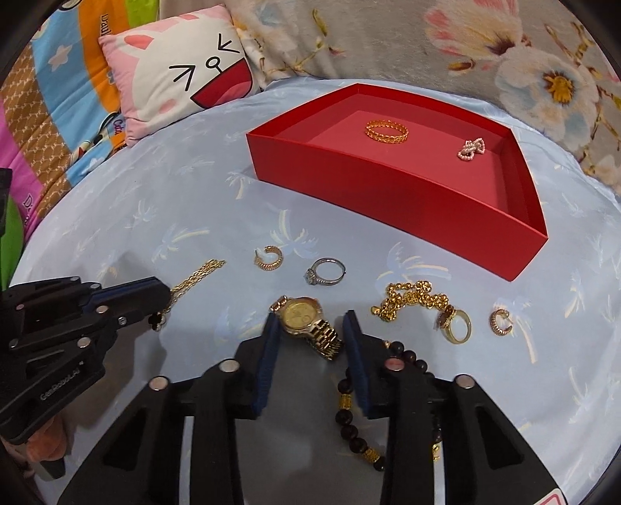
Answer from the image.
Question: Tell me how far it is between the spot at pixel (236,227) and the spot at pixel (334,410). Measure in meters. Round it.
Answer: 0.14

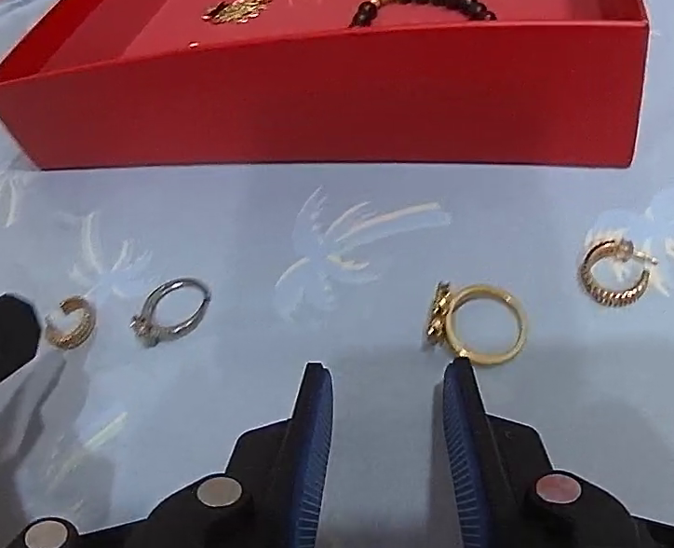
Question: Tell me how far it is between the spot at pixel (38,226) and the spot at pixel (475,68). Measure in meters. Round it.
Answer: 0.17

